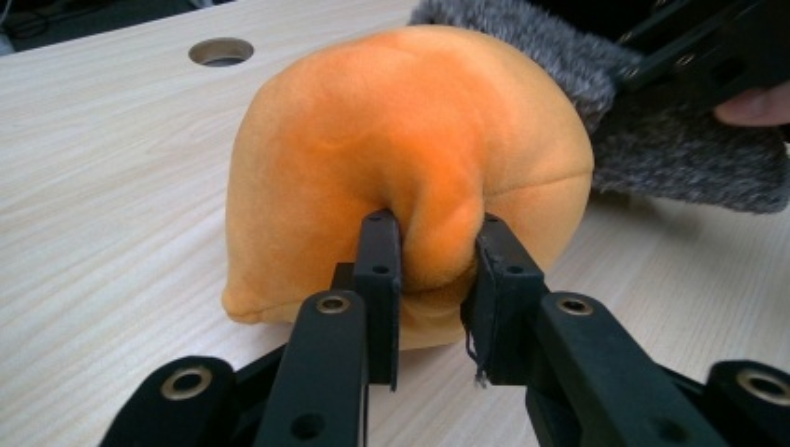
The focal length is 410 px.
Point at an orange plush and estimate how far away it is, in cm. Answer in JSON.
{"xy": [416, 123], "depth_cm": 9.0}
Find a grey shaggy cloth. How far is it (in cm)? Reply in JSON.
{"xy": [669, 153], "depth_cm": 17.6}
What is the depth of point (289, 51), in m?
0.331
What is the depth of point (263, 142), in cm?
10.6
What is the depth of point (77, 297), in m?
0.172
